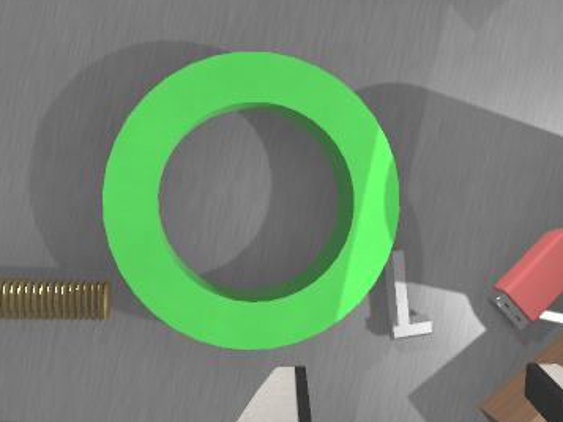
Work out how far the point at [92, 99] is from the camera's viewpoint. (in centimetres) 22.8
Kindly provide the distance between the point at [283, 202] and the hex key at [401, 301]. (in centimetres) 6.6
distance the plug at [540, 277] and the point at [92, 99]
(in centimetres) 20.4
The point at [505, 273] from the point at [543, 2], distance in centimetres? 12.3
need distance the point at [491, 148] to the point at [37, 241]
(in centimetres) 19.7
